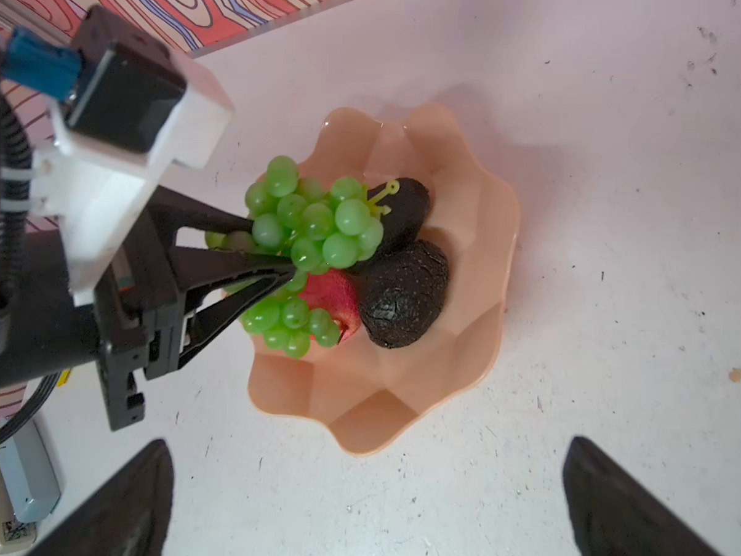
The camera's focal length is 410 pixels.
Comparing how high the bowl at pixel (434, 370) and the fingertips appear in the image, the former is higher.
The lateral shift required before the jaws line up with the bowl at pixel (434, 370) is 0.055m to the right.
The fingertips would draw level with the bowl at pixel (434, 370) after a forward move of 0.156m.
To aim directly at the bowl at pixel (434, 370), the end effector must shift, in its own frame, down.
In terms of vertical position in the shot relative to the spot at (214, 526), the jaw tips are further up.
